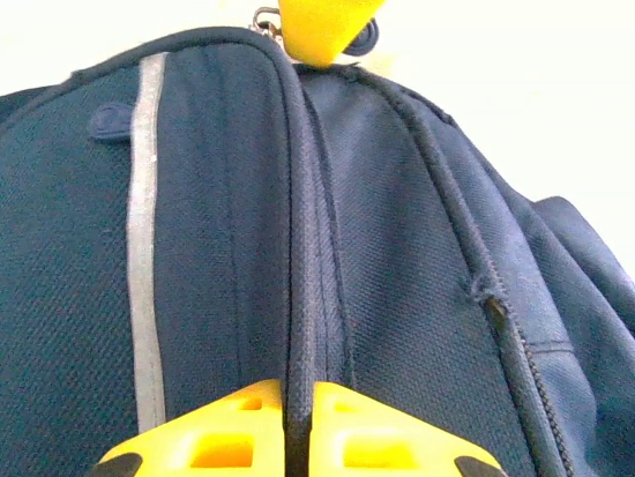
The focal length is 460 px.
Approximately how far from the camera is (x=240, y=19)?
1.091ft

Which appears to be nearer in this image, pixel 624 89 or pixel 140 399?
pixel 140 399

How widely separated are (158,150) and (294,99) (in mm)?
43

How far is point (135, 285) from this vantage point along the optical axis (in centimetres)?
11.7

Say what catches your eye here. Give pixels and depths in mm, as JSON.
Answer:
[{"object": "backpack", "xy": [209, 228], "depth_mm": 118}]

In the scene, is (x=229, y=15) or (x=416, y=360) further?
(x=229, y=15)

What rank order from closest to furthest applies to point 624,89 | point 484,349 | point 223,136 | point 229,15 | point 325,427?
1. point 325,427
2. point 484,349
3. point 223,136
4. point 624,89
5. point 229,15

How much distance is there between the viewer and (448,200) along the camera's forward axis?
0.119 metres

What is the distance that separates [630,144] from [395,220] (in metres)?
0.194

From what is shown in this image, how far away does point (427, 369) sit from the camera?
10.0cm

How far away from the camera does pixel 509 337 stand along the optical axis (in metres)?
0.098

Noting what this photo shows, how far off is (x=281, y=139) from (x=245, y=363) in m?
0.055

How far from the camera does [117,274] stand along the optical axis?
0.120m

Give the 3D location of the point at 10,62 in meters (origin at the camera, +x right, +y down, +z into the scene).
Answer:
(-0.256, -0.147, 0.363)

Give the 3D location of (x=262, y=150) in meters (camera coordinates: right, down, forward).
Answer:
(-0.014, -0.022, 0.116)

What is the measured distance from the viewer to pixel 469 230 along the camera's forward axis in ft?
0.371

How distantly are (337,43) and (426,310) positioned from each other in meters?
0.083

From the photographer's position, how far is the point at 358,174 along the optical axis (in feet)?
0.422
